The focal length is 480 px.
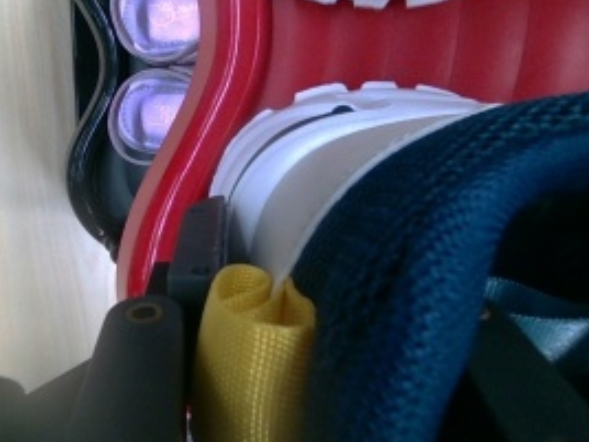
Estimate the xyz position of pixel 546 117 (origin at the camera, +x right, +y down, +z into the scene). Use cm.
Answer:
(3.5, -1.5, 7.1)

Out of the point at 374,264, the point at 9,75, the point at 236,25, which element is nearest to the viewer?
the point at 374,264

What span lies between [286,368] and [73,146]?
301 millimetres

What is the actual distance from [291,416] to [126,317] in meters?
0.028

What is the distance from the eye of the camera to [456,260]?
0.206ft

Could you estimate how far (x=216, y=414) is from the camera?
0.069 metres

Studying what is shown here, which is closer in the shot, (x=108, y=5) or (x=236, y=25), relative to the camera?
(x=236, y=25)

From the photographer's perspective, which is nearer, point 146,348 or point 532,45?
point 146,348

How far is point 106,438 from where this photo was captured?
5.1 centimetres

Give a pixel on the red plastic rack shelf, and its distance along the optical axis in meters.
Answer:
(207, 111), 0.139 meters

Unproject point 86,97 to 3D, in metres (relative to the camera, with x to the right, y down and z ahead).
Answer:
(-0.180, -0.107, 0.392)

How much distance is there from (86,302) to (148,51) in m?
0.262

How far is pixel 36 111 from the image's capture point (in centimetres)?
38.1

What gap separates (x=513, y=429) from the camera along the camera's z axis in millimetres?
56

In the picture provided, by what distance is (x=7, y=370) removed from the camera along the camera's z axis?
421mm

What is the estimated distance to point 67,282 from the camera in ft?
1.407

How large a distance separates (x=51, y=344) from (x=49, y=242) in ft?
0.333

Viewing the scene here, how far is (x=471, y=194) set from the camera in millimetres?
66
